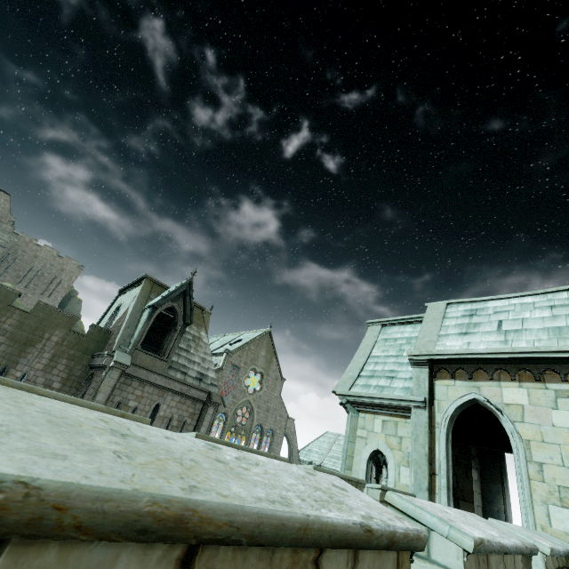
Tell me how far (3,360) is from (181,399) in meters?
9.77

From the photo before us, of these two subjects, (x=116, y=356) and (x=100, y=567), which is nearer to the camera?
(x=100, y=567)

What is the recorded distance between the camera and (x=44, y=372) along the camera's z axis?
655 inches

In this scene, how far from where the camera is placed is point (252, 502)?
886 millimetres

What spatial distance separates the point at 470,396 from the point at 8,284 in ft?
157

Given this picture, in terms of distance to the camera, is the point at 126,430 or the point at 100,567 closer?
the point at 100,567

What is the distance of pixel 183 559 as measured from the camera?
73cm

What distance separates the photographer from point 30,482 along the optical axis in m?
0.54

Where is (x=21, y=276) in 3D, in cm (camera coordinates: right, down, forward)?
(-4026, -129, 4359)

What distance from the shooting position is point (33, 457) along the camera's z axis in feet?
2.01

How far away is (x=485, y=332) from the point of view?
31.6 feet

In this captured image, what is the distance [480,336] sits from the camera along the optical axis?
9.58 metres

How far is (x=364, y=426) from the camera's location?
1094 centimetres

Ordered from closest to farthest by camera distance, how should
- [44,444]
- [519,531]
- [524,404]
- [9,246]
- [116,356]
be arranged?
1. [44,444]
2. [519,531]
3. [524,404]
4. [116,356]
5. [9,246]

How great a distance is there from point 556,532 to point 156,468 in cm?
1026

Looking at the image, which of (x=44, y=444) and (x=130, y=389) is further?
(x=130, y=389)

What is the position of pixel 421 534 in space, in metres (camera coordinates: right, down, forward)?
(0.71, 1.29, 1.47)

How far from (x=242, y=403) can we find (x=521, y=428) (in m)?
36.1

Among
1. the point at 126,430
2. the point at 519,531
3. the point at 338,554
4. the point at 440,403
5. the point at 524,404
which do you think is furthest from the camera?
the point at 440,403

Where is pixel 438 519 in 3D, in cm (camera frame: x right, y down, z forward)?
(114, 174, 210)

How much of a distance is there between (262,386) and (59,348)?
29356 mm

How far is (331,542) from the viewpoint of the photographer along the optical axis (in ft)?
3.39

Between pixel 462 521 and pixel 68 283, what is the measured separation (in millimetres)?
58765
